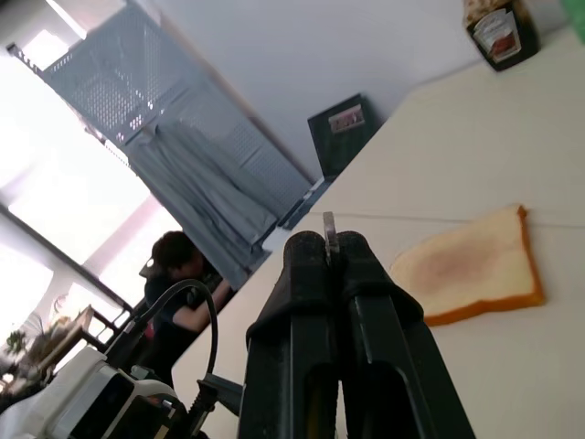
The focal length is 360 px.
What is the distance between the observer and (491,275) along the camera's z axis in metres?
0.289

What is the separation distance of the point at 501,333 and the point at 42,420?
11.66 inches

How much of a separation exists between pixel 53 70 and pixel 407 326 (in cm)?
159.3

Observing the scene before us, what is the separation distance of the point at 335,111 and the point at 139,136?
0.766 meters

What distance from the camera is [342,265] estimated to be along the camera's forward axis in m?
0.081

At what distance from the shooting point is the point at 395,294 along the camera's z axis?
2.69 inches

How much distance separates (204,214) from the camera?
1.467 meters

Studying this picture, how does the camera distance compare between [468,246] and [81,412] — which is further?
[468,246]

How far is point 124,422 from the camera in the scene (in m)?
0.215

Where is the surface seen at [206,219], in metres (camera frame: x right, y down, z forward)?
(-0.329, 0.003, 1.465)

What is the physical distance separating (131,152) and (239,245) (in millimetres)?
555

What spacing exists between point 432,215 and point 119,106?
1.308 metres

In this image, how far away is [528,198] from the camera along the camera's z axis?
33.6cm

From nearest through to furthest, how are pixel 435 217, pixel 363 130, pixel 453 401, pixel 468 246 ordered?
pixel 453 401, pixel 468 246, pixel 435 217, pixel 363 130

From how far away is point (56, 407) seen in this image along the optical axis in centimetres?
19.5

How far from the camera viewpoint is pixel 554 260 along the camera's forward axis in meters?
0.272

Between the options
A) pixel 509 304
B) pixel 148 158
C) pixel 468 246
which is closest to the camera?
pixel 509 304

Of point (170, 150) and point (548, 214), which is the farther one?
point (170, 150)

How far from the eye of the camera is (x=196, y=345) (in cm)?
64.9

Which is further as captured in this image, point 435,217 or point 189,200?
point 189,200

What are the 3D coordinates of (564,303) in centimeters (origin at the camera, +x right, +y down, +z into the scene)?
(19.0, 5.7, 24.3)

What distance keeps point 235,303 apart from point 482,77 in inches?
23.08

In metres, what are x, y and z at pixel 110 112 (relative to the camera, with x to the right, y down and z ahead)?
(-0.665, -0.400, 1.346)
